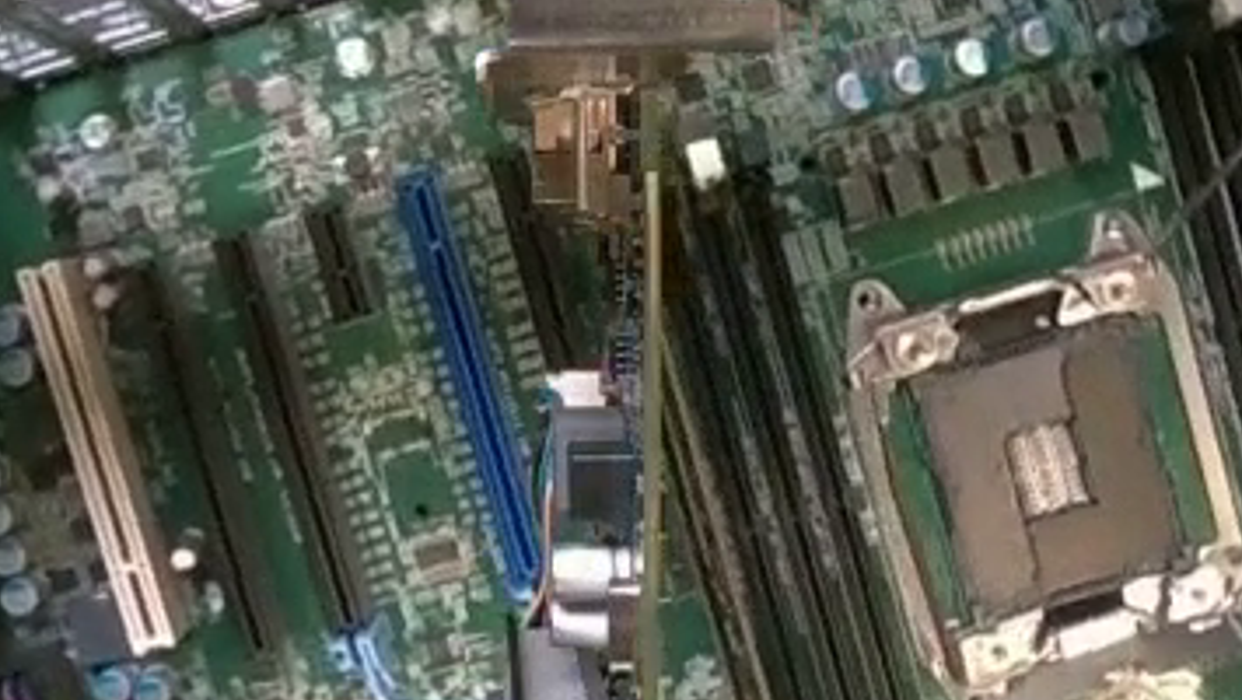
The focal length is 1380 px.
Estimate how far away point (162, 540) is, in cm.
30.1
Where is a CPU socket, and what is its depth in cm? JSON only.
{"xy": [1040, 446], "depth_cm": 30.1}
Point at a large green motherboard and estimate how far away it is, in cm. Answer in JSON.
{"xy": [960, 113], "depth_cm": 29.8}
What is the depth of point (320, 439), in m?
0.303
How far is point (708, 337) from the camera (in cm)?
29.7
